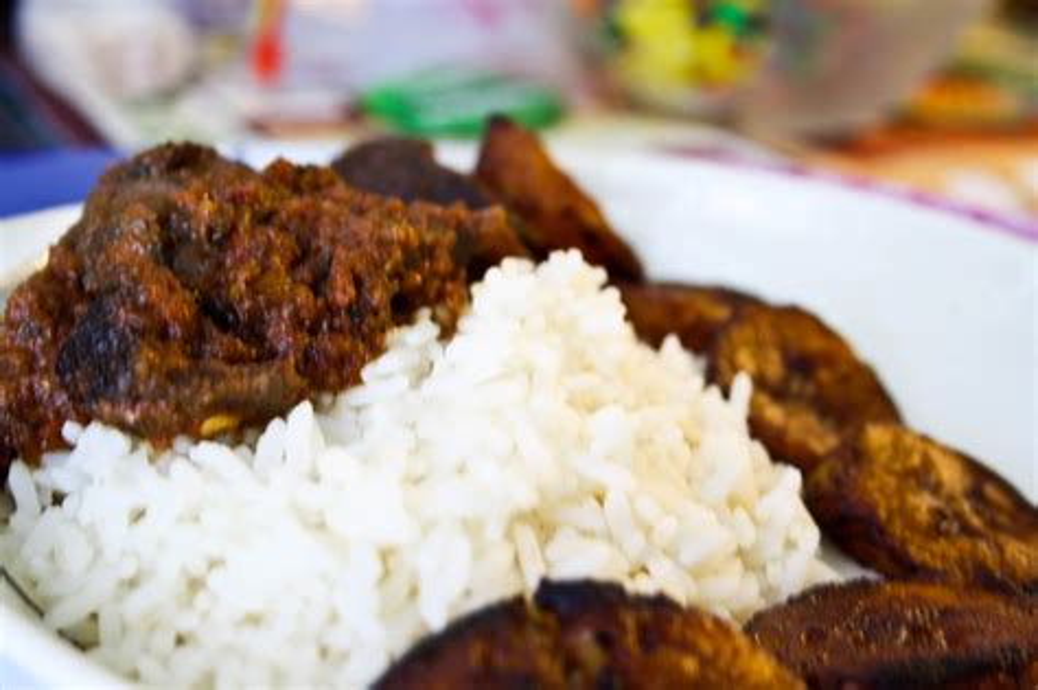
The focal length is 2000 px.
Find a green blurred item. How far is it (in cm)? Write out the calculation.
Pixel: (458, 101)
Edge pixels: (360, 104), (561, 101)
Size in pixels = √((561 - 360)² + (104 - 101)²) = 201 px
True size ≈ 7.7 cm
Depth = focal length · true size / size in pixels = 2000 · 7.7 / 201 = 76.6 cm
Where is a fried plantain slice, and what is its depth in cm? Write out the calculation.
Pixel: (798, 382)
Edge pixels: (728, 325), (855, 426)
Size in pixels = √((855 - 728)² + (426 - 325)²) = 162 px
True size ≈ 4.0 cm
Depth = focal length · true size / size in pixels = 2000 · 4.0 / 162 = 49.4 cm
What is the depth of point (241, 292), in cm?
42.5
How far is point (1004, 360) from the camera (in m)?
0.505
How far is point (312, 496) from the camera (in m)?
0.405
